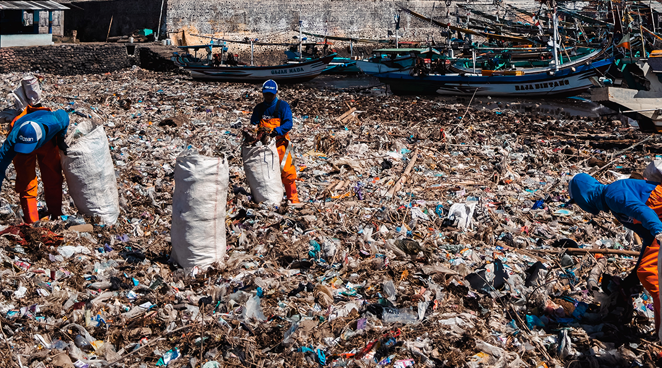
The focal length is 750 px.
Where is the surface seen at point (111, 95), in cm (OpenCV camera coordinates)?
(-522, -213, 1829)

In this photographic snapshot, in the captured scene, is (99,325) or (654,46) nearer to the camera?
(99,325)

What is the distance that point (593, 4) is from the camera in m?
35.9

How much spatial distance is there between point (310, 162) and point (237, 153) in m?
1.33

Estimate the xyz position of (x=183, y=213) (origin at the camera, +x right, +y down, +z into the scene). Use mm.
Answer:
(-1056, 208, 5517)

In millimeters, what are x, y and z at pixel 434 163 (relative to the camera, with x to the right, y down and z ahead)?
(1449, -286, 10367)

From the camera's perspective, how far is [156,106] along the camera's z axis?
16.8m

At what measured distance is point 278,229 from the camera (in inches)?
262

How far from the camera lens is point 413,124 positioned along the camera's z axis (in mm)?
16319

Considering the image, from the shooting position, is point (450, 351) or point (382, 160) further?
point (382, 160)

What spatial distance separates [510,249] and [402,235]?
0.95 meters

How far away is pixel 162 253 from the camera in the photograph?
240 inches

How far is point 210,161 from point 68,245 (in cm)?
143

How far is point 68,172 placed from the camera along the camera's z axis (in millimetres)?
6382

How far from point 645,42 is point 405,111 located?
40.5ft

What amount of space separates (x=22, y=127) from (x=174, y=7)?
25.2m

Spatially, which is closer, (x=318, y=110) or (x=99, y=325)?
(x=99, y=325)

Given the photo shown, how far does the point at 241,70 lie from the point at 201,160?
19.9 metres

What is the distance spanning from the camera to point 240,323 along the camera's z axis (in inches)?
187

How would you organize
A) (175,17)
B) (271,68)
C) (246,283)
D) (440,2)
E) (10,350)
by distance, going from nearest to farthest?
(10,350) < (246,283) < (271,68) < (175,17) < (440,2)

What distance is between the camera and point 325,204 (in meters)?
7.73

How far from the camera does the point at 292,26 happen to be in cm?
3388

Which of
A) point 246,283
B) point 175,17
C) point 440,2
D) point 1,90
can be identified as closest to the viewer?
point 246,283
